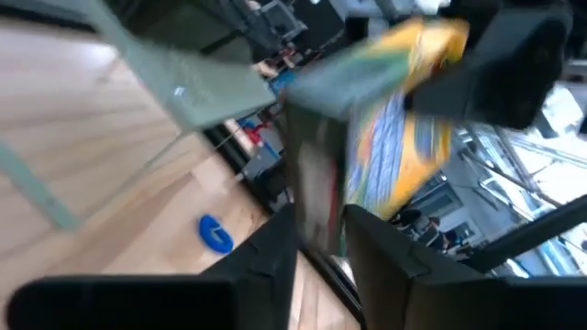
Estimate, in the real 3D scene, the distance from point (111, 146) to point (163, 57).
It's about 17 cm.
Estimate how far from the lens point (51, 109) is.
Its depth is about 30 cm.
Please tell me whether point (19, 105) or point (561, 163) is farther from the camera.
That's point (561, 163).
